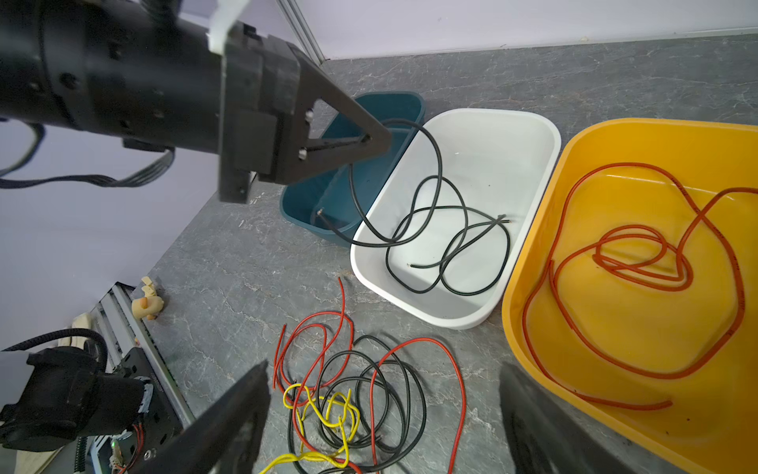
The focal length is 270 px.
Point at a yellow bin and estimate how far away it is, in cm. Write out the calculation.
Location: (653, 331)
Edges: (630, 118), (630, 439)
Span in pixels = 439 - 118 = 321 px
Real span: about 24.5 cm
Distance from the camera = focal length * real span / span in pixels = 270 * 24.5 / 321 = 20.6 cm
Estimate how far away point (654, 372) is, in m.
0.206
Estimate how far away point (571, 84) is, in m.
0.379
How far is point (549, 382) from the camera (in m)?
0.178
